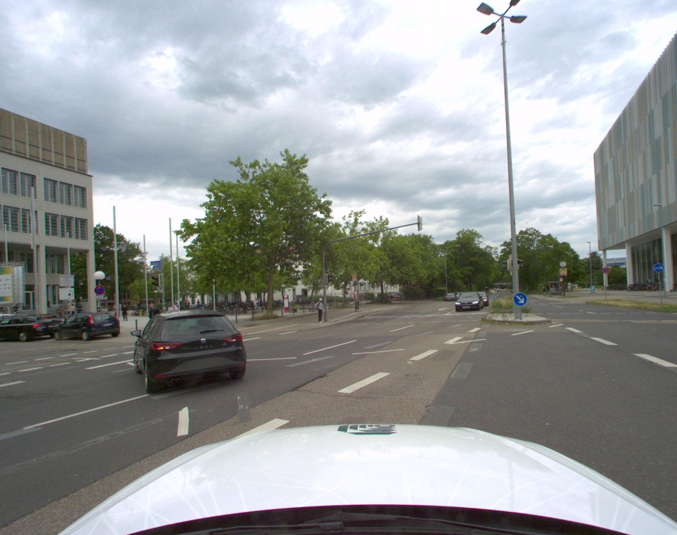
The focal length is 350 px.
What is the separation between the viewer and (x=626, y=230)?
5391 centimetres

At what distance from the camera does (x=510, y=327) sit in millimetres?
13613

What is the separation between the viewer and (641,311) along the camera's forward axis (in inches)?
772

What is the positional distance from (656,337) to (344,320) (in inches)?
713

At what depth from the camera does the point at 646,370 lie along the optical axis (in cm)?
591

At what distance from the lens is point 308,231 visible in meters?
23.3

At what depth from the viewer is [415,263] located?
169 ft

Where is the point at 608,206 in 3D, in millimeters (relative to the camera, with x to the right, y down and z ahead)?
(50109, -11084, 62785)

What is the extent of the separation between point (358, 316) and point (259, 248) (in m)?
9.23

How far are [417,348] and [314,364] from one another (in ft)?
10.1

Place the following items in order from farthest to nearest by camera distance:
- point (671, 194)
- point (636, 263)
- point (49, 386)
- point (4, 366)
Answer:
point (636, 263) → point (671, 194) → point (4, 366) → point (49, 386)

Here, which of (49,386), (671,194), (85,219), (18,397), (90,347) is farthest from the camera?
(85,219)

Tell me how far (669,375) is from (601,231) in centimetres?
7833

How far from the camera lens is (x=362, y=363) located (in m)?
8.08

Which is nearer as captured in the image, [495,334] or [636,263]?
[495,334]

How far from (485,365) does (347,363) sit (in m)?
3.04

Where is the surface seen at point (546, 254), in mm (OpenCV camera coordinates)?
(47238, -3007, 77182)

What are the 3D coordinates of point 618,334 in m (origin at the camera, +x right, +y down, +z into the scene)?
(9.08, 2.13, 10.70)

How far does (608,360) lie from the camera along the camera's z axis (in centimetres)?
685

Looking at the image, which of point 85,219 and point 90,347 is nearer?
point 90,347

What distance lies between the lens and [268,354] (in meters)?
10.5

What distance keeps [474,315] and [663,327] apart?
10477 mm
